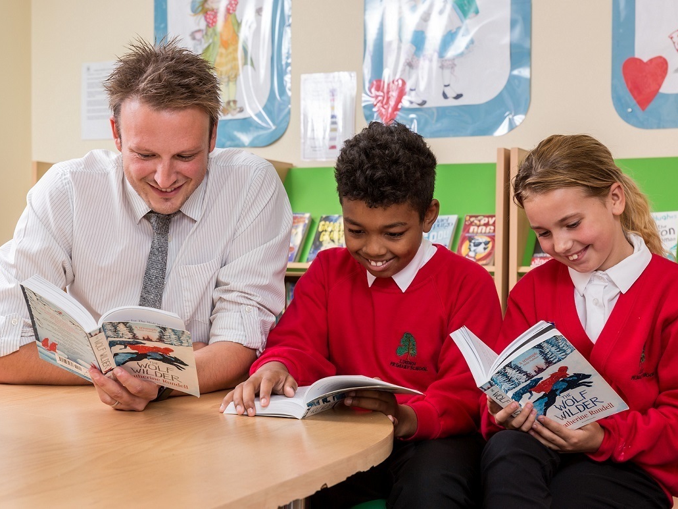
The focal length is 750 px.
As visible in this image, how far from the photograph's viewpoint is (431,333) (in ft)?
5.56

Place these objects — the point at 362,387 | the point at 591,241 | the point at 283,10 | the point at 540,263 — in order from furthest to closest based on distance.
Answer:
the point at 283,10 > the point at 540,263 > the point at 591,241 > the point at 362,387

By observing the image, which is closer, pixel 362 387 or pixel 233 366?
pixel 362 387

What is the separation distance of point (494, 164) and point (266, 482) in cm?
235

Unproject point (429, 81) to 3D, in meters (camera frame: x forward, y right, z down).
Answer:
(3.22, 0.39, -0.75)

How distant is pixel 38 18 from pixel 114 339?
3256mm

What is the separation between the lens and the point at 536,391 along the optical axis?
53.1 inches

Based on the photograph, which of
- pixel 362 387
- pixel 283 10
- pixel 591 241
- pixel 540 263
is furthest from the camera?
pixel 283 10

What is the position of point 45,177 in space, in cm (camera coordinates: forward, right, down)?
(180, -71, -19)

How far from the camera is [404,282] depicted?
1.76 m

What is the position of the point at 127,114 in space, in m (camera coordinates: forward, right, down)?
(1.67, -0.47, -0.31)

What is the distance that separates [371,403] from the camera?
139 centimetres

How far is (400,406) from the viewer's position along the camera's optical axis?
4.71ft

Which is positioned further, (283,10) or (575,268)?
(283,10)

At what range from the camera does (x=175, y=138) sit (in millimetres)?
1656

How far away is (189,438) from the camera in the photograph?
1.17 meters

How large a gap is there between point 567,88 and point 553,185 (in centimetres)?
161

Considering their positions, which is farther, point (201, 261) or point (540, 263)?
point (540, 263)

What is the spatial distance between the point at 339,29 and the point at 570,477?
2491 millimetres

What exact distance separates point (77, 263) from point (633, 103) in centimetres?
221

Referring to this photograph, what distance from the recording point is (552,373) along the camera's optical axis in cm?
130

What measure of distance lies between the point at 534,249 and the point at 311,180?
1054mm

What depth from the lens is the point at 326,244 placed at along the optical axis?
10.5 ft
